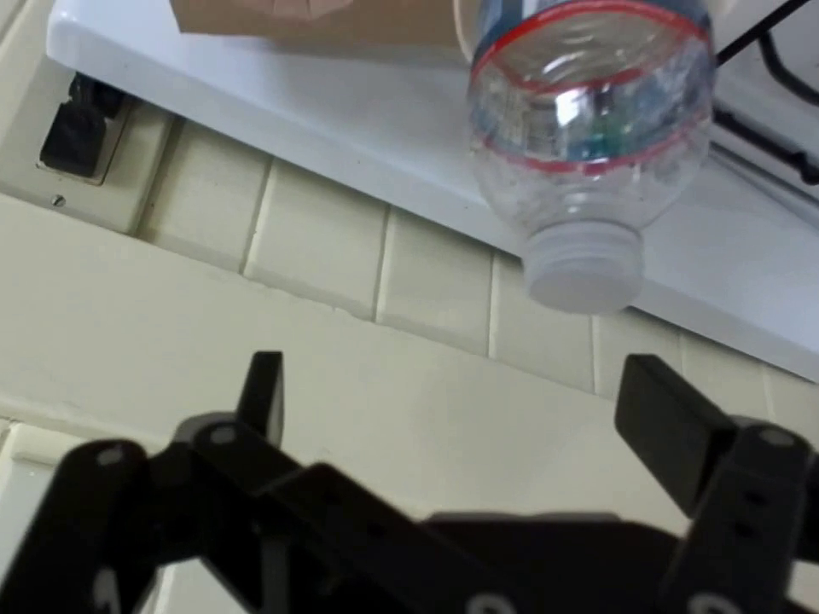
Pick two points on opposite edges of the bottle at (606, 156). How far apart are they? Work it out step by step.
Actual size ≈ 5.8 cm
Edge pixels: (473, 156), (705, 156)
Size in the image = 705 - 473 = 232 px
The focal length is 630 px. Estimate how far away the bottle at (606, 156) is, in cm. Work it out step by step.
Depth = focal length * actual size / size in the image = 630 * 5.8 / 232 = 15.8 cm
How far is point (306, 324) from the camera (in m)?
0.342
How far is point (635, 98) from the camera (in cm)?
14.8
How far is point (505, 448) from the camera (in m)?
0.359
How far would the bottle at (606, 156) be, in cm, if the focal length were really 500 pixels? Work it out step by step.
Depth = focal length * actual size / size in the image = 500 * 5.8 / 232 = 12.5 cm
